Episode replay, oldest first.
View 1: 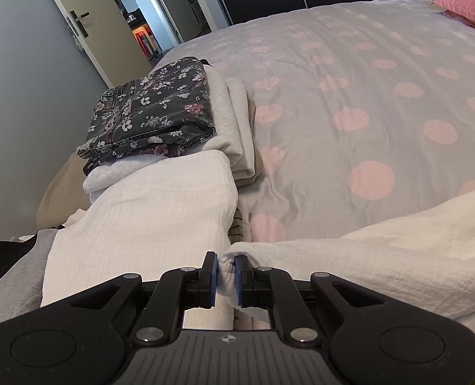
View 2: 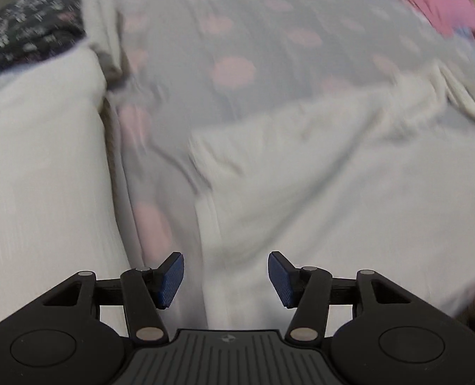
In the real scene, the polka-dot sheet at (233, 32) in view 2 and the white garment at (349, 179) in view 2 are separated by 34cm, point to point.
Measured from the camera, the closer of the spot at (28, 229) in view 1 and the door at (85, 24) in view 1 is the spot at (28, 229) in view 1.
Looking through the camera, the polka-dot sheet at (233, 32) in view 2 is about 44cm away.
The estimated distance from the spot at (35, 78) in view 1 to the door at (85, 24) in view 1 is 64cm.
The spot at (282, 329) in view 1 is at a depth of 6cm.
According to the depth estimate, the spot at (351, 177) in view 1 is 36cm from the camera.
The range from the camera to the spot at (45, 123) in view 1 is 129cm.
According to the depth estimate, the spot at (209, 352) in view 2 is 6cm from the camera.
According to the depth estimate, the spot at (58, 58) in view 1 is 135cm from the camera.
